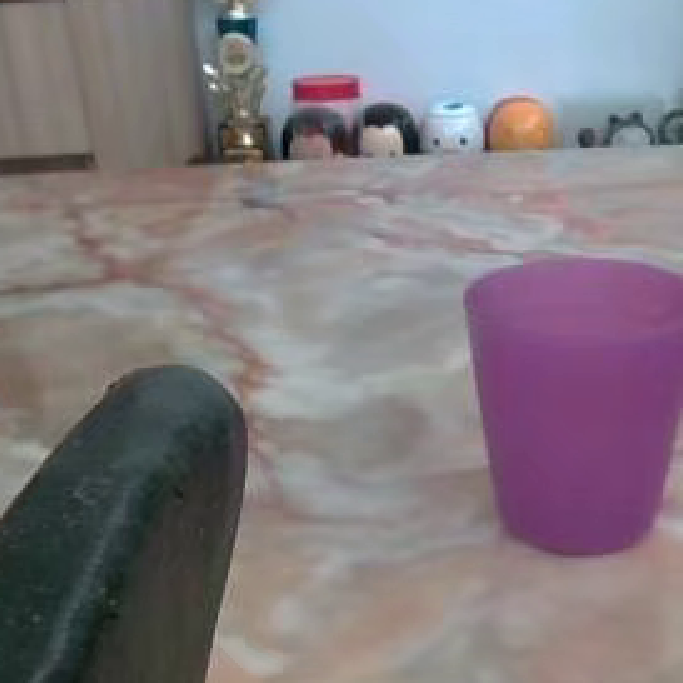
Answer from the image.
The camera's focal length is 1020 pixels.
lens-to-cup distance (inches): 12
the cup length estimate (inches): 4
